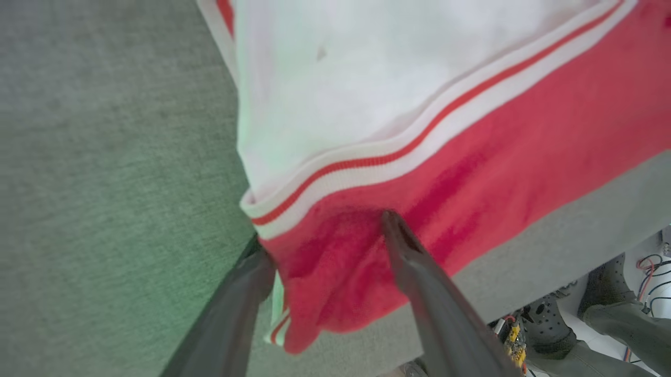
depth from camera for pixel 109,185
Reply in plain English.
Answer:
The z-distance from the camera to pixel 109,185 is 2.7 in.
What distance separates pixel 265,176 from the camera? Reply in plain English.
Answer:
The z-distance from the camera to pixel 265,176 is 3.1 in.
Give the depth of pixel 98,123 relative to the camera. Reply in plain English.
Answer:
The photo places pixel 98,123 at a depth of 2.6 in.
Say how far pixel 364,31 is from pixel 265,176. Reply in plain English.
Answer:
Pixel 364,31 and pixel 265,176 sit about 2.1 in from each other.
Checking: how far is pixel 173,32 from my camera right now? Reply in plain English.
Answer:
Along the camera's viewing axis, pixel 173,32 is 2.5 in out.
What is the distance between pixel 190,165 and pixel 109,185, measured point to point? Reply in plain English.
Answer:
The direct distance between pixel 190,165 and pixel 109,185 works out to 0.9 in.
